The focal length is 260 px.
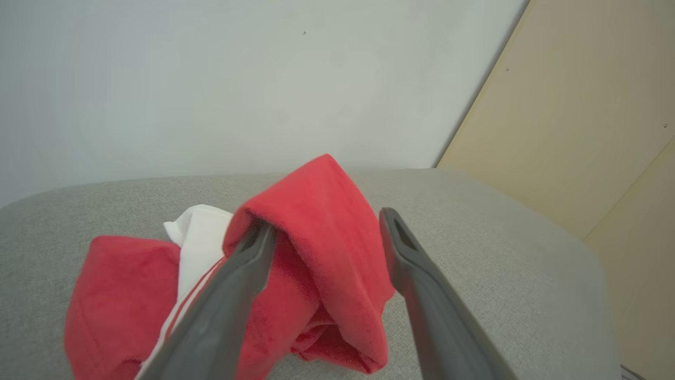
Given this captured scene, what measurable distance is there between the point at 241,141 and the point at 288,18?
202 millimetres

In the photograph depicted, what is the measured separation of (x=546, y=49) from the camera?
63.8cm

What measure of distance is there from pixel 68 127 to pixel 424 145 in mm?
779

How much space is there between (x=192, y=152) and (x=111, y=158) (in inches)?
4.11

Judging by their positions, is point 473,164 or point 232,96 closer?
point 232,96

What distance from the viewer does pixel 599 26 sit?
561 millimetres

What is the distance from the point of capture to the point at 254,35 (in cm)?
36.1

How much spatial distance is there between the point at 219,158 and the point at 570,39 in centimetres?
85.5

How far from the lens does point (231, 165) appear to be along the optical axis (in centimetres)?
46.9

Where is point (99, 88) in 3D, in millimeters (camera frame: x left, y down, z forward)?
(284, -145, 295)

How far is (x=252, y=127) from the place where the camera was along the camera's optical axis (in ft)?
1.465

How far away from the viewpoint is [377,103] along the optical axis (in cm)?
57.4

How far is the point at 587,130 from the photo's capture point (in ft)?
2.034

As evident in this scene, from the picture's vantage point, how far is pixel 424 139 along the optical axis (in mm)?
776

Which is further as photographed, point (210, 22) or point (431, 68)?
point (431, 68)

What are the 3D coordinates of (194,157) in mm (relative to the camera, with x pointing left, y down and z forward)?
(236, -87, 419)

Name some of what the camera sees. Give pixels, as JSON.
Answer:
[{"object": "sofa", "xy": [501, 254]}, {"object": "garment", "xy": [317, 274]}]

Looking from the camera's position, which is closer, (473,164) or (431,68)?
(431,68)
